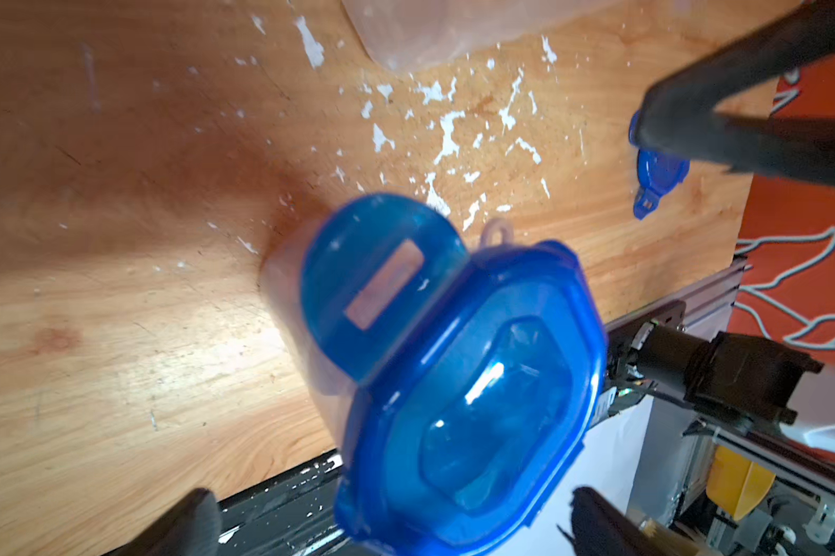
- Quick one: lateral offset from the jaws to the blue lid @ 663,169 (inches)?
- Right by 10.7 in.
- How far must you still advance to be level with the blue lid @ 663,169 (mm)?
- 315 mm.
